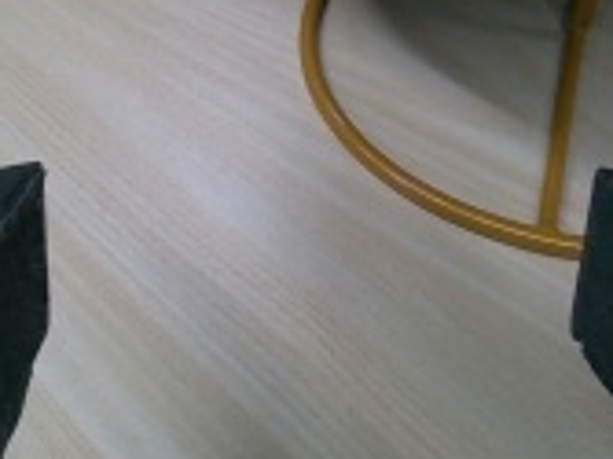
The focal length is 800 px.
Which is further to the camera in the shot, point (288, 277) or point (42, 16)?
point (42, 16)

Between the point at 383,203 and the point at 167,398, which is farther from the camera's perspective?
the point at 383,203

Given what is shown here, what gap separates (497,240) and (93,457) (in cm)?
10.3

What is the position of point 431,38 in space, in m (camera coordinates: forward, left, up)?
(0.238, -0.037, 0.057)

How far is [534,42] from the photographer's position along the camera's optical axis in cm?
23.4

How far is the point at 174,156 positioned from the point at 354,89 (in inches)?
2.14

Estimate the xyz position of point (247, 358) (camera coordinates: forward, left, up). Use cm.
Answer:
(17.8, 1.3, -2.8)

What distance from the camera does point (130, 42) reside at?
0.795ft

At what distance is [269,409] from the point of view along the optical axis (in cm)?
17.2

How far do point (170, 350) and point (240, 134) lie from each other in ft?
0.22

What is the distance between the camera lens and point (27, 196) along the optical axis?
0.09 meters

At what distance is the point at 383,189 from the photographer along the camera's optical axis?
0.20 metres

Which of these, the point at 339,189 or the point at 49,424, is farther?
the point at 339,189

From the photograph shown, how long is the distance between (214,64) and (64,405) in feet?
0.36

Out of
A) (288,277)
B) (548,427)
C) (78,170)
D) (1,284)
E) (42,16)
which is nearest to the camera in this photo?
(1,284)

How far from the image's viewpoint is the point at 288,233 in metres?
0.20

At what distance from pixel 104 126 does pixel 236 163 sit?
4.2cm

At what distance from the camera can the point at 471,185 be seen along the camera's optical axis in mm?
204

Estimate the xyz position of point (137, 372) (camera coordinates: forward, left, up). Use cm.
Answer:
(17.7, 3.8, -3.1)

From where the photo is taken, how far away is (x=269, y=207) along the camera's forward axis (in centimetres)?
20.2

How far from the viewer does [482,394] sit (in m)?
0.17

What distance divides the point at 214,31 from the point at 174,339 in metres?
0.11

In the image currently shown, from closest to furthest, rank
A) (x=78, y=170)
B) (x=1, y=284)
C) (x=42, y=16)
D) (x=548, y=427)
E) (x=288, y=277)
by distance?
(x=1, y=284)
(x=548, y=427)
(x=288, y=277)
(x=78, y=170)
(x=42, y=16)
